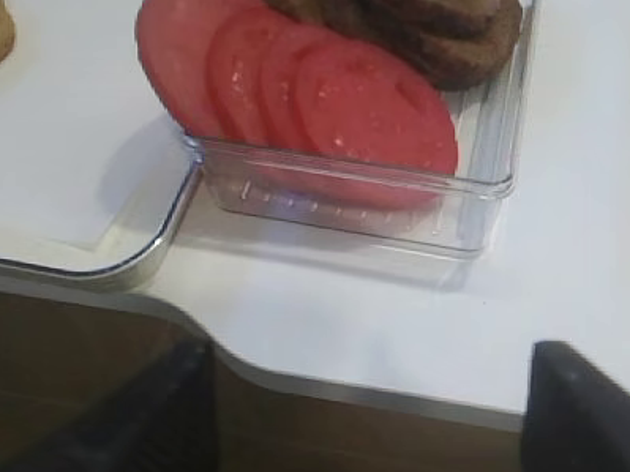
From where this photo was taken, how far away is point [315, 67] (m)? Close to 0.329m.
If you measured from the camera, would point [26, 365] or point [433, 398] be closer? Point [433, 398].
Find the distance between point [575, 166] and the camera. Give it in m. 0.353m.
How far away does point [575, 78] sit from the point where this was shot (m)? Close to 0.389m.
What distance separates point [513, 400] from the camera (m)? Around 0.286m.
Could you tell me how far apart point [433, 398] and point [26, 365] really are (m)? ~1.114m
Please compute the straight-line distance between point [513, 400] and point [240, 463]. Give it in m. Somewhere around 0.937m.
